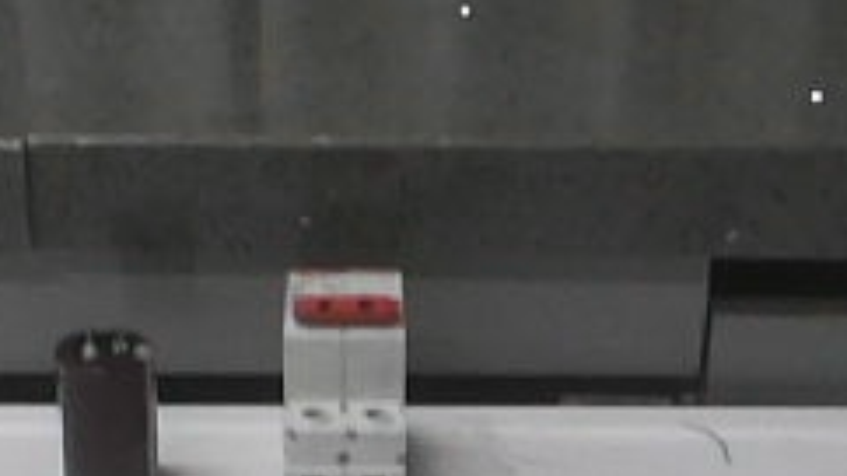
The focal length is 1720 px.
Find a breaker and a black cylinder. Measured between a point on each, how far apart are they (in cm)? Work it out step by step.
Breaker: at (348, 313), depth: about 49.4 cm
Black cylinder: at (106, 369), depth: about 51.0 cm
Difference across the image: about 7.3 cm
Depth difference = 51.0 - 49.4 = 1.6 cm
Total distance = sqrt(difference across the image^2 + depth difference^2) = sqrt(7.3^2 + 1.6^2) = 7.5 cm
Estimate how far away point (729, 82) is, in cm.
60.4
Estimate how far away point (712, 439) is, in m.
0.571
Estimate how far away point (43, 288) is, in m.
0.589
